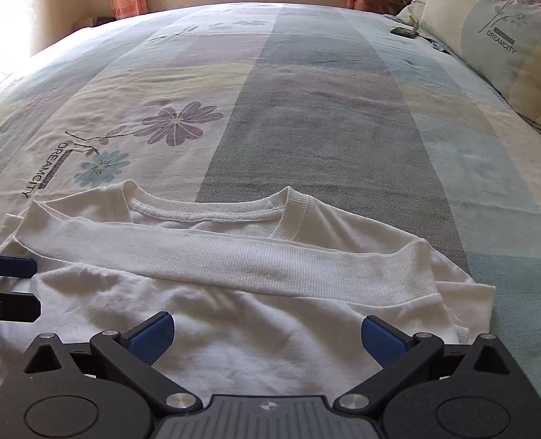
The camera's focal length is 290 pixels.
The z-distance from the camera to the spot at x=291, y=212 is 22.7 centimeters.
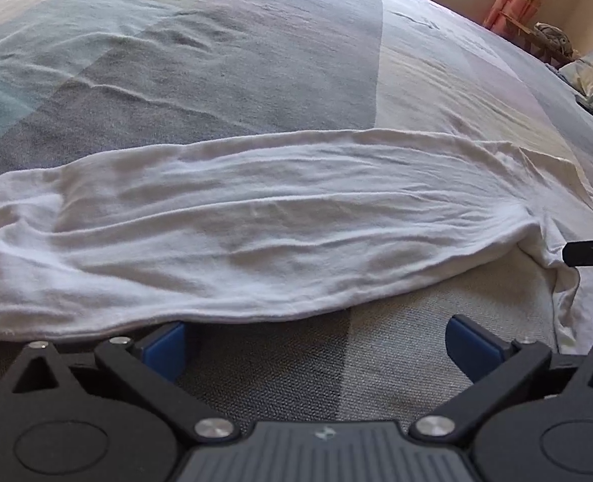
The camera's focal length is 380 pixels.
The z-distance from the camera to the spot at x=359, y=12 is 54.9 centimeters.
